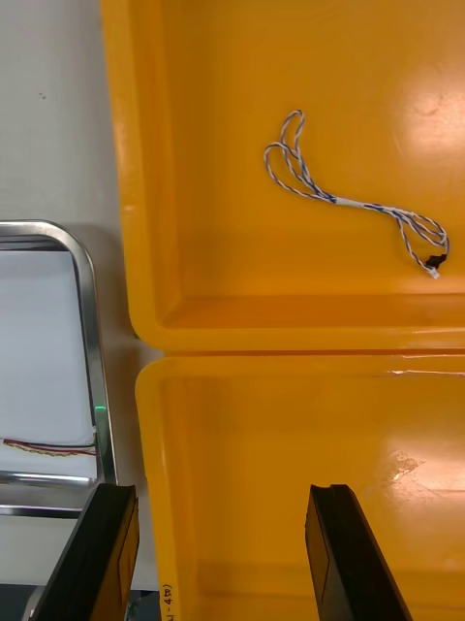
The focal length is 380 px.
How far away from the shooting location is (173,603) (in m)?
0.307

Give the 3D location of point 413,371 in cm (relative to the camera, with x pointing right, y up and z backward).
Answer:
(11.9, -3.8, -23.9)

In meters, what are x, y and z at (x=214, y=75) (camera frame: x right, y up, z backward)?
(-0.007, 0.161, -0.260)

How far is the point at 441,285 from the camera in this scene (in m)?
0.288

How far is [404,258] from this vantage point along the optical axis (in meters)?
0.283

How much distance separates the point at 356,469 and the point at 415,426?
0.205 feet

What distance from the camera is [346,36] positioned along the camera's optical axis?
0.247m

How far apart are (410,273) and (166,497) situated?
0.808 feet

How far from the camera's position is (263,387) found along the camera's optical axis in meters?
0.320

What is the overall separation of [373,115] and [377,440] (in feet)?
0.833

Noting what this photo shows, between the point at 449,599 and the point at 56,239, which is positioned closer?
the point at 56,239

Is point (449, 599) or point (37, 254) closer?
point (37, 254)

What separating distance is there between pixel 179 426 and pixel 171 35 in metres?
0.289

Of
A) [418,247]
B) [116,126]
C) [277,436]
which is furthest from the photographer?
[277,436]

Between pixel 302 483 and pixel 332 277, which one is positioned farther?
pixel 302 483

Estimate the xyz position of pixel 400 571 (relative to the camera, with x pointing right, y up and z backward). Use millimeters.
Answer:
(167, -247, -359)

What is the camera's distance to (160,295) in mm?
254

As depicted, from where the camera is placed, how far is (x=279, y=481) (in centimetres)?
34.3

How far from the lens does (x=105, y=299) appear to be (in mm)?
314

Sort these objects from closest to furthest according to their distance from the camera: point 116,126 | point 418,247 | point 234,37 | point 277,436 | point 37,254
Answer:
point 116,126
point 234,37
point 418,247
point 37,254
point 277,436

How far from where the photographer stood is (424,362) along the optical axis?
0.778 feet

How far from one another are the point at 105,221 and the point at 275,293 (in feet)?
0.471

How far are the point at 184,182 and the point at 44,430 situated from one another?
25.3 cm
